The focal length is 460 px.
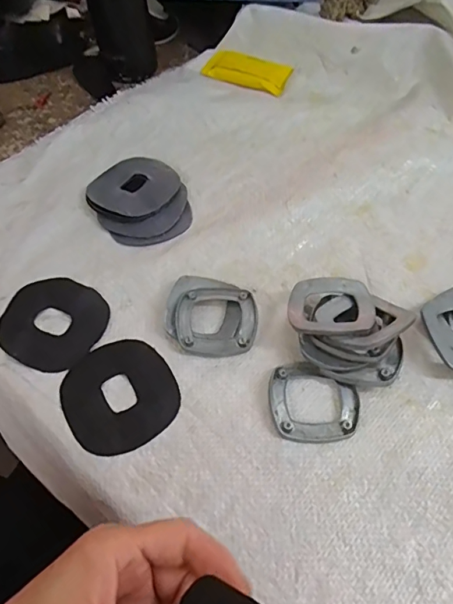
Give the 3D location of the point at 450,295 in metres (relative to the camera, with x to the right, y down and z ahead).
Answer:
(0.175, -0.005, 0.363)

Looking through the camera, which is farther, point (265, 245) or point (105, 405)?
point (265, 245)

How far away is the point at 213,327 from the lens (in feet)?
1.20

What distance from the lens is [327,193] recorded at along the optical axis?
43.0cm

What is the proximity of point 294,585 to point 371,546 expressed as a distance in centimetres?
5.1

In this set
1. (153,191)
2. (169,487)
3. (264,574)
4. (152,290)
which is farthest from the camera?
(153,191)

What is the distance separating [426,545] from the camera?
27.7cm

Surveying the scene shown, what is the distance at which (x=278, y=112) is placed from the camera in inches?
20.48

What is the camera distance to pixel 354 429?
1.032 ft

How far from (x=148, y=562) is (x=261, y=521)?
0.10 m

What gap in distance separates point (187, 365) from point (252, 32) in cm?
44.5

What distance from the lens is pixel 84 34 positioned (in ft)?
1.97

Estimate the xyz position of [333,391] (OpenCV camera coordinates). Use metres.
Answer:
(0.077, 0.064, 0.332)

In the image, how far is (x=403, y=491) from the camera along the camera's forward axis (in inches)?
11.60

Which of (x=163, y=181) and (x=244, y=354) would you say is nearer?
(x=244, y=354)

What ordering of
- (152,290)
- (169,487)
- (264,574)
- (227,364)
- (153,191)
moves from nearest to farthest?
(264,574) → (169,487) → (227,364) → (152,290) → (153,191)

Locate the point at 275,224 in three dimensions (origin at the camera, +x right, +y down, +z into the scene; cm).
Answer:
(4.3, -6.9, 41.4)

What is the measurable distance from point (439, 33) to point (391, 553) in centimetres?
52.3

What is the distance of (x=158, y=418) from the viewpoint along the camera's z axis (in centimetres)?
32.2

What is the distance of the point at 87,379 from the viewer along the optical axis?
13.35 inches

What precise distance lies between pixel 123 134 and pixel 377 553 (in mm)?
444

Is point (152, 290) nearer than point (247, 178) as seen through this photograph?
Yes
